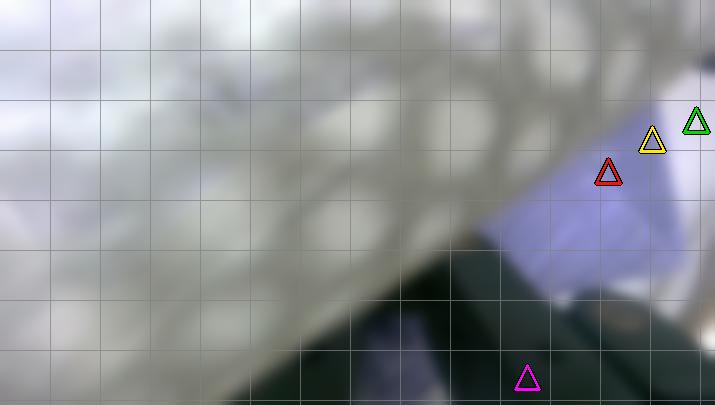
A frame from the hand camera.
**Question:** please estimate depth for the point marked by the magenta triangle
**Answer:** 1.8 inches

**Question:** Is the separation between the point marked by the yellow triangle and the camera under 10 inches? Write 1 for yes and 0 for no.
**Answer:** 1

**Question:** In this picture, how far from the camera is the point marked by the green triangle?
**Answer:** 5.7 inches

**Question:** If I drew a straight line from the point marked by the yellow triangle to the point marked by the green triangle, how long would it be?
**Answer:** 1.0 inches

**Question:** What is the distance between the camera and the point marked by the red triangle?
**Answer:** 5.3 inches

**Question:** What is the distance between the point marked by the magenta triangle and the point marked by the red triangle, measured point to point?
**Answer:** 4.7 inches

